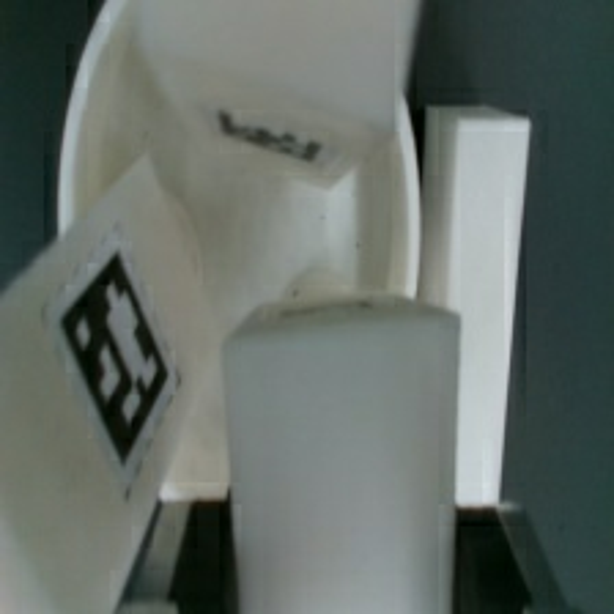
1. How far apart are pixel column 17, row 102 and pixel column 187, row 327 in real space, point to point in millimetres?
Approx. 79 millimeters.
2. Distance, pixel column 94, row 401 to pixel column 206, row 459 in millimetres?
Approx. 58 millimeters.
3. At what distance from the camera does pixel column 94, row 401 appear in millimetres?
Approx. 84 millimeters.
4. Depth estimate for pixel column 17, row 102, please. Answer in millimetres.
Approx. 141 millimeters.
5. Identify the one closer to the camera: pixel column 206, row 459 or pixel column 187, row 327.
Pixel column 187, row 327.
